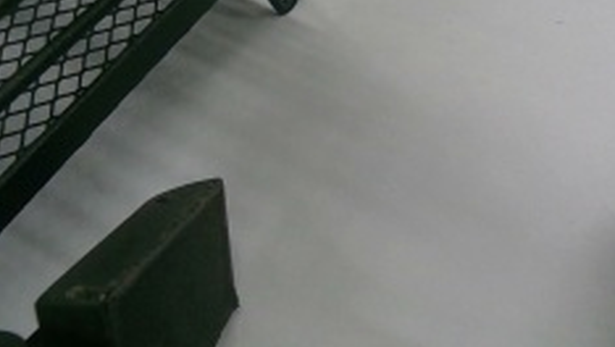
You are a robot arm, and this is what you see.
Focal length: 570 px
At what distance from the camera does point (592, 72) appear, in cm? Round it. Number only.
15

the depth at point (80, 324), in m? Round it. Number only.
0.07

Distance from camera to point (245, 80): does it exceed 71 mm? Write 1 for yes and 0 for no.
1

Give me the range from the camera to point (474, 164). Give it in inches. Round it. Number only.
6

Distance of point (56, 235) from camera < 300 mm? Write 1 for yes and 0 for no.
1

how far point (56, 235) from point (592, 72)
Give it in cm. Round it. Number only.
15

